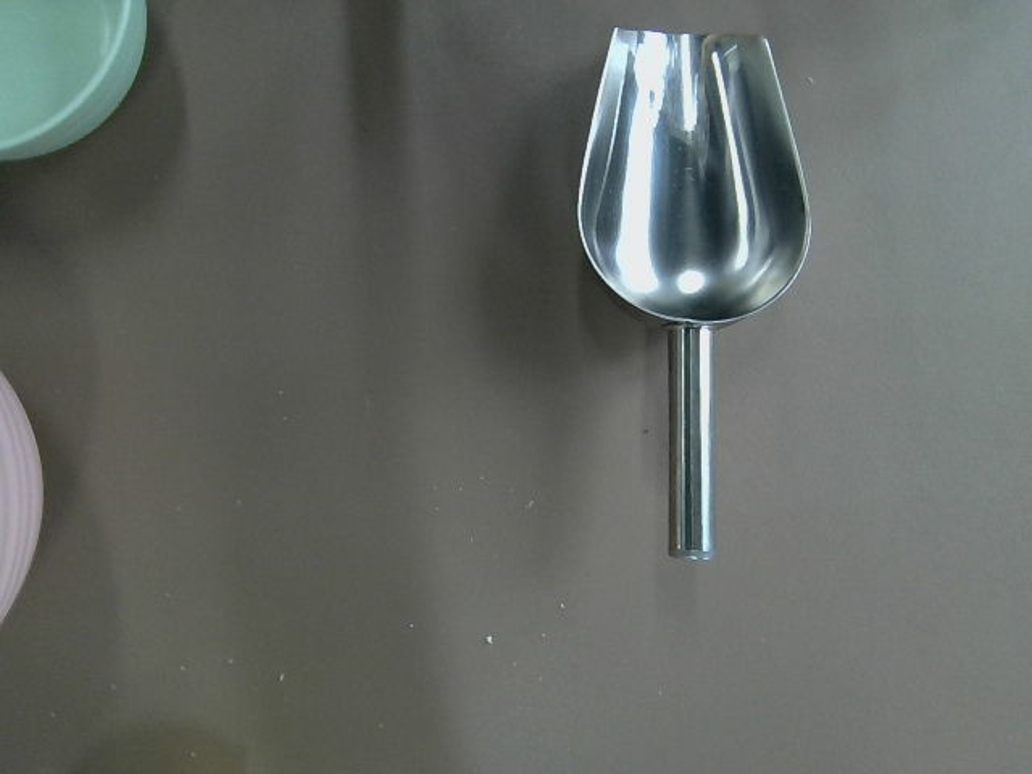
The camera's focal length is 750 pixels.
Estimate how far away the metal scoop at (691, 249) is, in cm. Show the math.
Actual size ≈ 23.0 cm
Edge pixels: (676, 554), (703, 36)
Size in pixels = √((703 − 676)² + (554 − 36)²) = 519 px
Depth = focal length × actual size / size in pixels = 750 × 23.0 / 519 = 33.2 cm
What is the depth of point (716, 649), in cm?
34.6
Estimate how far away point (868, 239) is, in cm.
35.1
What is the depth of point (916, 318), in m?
0.351
